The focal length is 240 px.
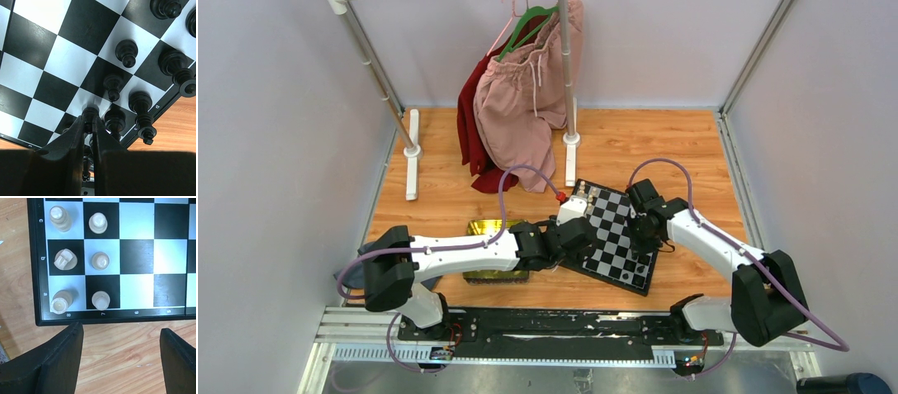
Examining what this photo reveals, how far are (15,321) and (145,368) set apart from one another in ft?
0.460

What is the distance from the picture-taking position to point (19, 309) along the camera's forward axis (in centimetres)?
23.9

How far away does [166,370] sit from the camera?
12.0cm

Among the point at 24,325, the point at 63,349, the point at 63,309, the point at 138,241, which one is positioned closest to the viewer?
the point at 63,349

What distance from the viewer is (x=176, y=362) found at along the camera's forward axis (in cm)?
9.8

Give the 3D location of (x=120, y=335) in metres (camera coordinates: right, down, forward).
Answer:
(0.023, 0.041, 0.245)

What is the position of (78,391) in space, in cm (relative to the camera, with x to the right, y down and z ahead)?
(-2.0, 10.1, 25.2)

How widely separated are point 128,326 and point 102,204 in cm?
11.9

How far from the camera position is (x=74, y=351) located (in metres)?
0.124

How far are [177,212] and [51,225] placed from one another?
0.113 meters

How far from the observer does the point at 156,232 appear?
0.216 metres

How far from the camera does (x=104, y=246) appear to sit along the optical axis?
8.53 inches

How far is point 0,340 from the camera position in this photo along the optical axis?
0.242 metres

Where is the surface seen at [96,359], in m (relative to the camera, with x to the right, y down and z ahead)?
(-0.001, 0.065, 0.248)

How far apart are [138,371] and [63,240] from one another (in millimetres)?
153

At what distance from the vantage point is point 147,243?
0.217 meters

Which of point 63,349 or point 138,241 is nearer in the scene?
point 63,349

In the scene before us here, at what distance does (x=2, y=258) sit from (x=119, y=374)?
0.532 feet

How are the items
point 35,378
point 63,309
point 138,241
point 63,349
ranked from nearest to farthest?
1. point 35,378
2. point 63,349
3. point 63,309
4. point 138,241

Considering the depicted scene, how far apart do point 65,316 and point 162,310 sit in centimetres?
9.2

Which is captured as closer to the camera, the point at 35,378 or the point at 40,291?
the point at 35,378

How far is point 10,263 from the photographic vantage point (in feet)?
0.763

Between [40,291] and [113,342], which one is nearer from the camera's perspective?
[40,291]
